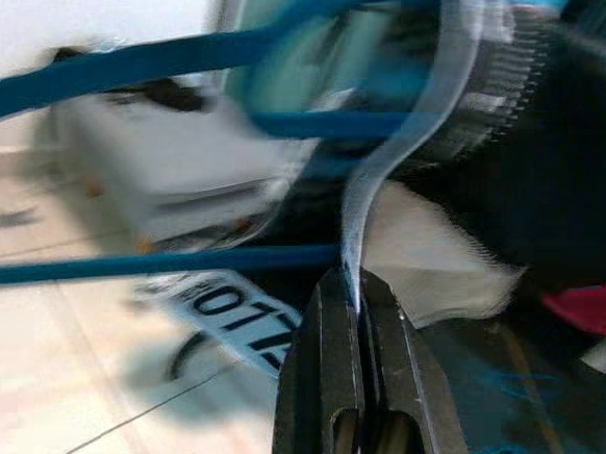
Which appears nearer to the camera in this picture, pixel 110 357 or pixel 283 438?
pixel 283 438

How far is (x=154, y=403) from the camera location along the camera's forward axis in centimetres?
81.7

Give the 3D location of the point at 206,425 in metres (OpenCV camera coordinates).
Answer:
(-0.189, 0.388, 0.818)

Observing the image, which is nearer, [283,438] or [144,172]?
[283,438]

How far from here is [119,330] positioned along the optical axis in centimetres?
89.7

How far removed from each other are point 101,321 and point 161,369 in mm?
172

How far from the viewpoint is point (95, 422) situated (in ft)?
2.540

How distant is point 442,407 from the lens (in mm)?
68

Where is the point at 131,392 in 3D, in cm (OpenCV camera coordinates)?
(-33.6, 32.4, 81.9)

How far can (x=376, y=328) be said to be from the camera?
0.258 feet

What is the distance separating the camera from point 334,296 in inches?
3.31

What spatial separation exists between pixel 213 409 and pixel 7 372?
395 millimetres

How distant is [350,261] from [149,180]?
836mm

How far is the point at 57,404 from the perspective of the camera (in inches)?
30.67

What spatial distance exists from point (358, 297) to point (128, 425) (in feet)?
2.804

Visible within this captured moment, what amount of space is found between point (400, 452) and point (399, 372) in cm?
1.2

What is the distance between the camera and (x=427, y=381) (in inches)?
2.80

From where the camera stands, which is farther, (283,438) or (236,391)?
(236,391)

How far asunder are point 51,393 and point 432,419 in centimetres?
92.0

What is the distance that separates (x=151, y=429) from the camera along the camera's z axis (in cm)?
78.6

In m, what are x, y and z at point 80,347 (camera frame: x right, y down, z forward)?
(-0.452, 0.245, 0.846)
